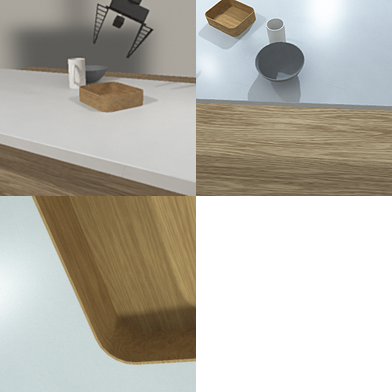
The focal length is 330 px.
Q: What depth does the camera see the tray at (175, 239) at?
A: 24.4 cm
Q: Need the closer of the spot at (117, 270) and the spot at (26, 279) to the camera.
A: the spot at (117, 270)
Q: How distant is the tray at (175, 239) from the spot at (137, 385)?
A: 16.1 cm
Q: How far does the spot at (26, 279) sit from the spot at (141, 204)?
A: 14.3 cm
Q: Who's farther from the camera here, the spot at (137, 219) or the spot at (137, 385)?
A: the spot at (137, 385)
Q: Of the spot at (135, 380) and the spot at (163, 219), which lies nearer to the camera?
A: the spot at (163, 219)
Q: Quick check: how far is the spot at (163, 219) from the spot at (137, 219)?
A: 2.0 cm
